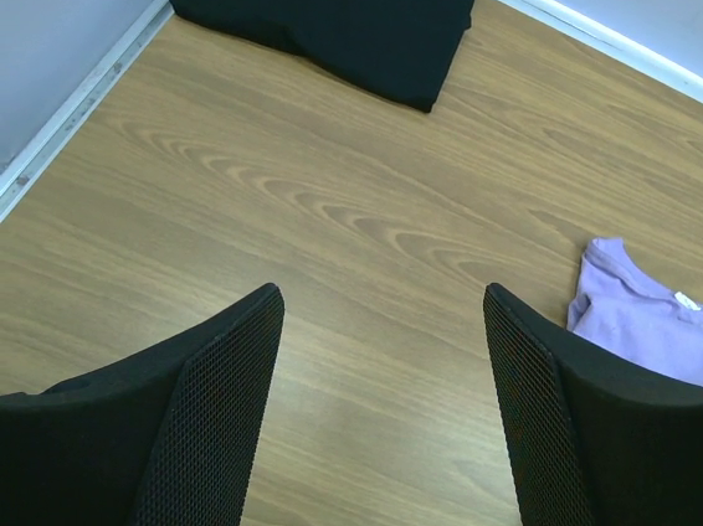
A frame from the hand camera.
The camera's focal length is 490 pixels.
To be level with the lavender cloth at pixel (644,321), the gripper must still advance 12 cm.
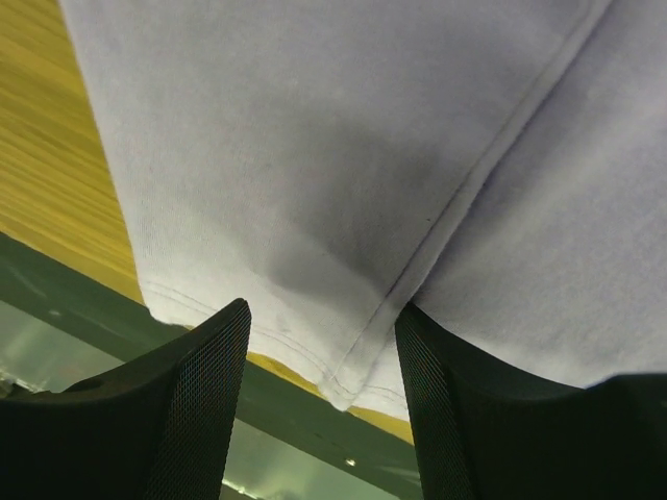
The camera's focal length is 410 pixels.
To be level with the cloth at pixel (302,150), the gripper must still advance 2 cm.
